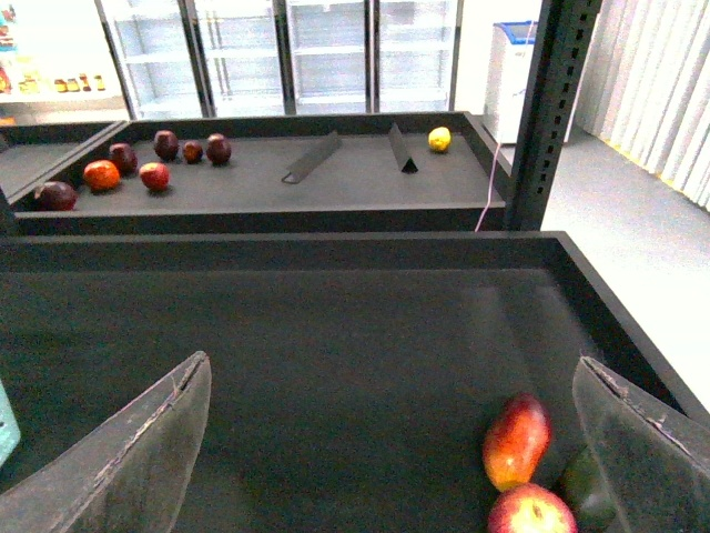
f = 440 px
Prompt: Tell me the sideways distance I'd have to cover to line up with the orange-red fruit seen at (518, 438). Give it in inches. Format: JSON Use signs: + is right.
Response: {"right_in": 6.6}

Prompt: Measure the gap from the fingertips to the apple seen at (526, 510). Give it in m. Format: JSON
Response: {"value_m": 0.386}

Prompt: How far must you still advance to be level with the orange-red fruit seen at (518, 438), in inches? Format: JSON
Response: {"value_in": 9.7}

